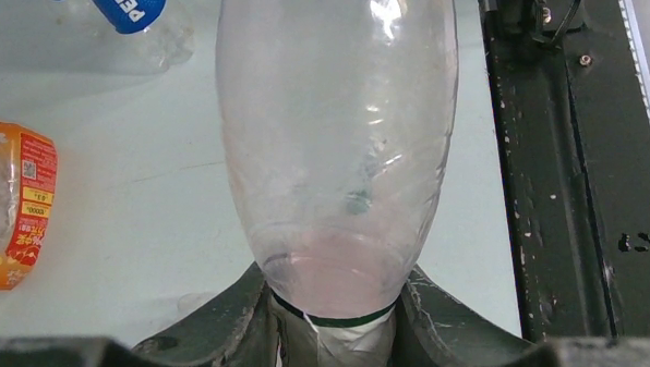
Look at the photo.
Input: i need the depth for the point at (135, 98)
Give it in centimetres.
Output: Estimated at 46.7 cm.
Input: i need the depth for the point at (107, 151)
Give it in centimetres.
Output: Estimated at 45.3 cm.
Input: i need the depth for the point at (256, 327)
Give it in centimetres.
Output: Estimated at 9.4 cm.
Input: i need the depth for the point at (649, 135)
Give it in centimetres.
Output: Estimated at 37.4 cm.
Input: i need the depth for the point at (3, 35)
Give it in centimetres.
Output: Estimated at 51.9 cm.
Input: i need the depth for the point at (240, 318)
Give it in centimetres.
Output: Estimated at 9.0 cm.
